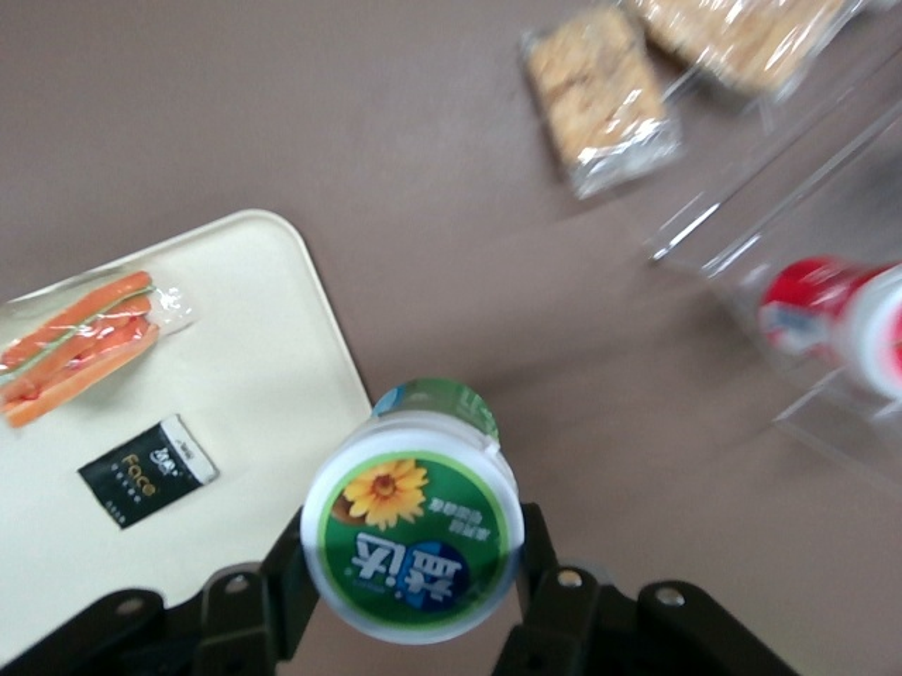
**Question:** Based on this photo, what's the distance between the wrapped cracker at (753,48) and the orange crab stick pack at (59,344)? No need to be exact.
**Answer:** roughly 0.44 m

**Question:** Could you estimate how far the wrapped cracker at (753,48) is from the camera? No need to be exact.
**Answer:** roughly 0.31 m

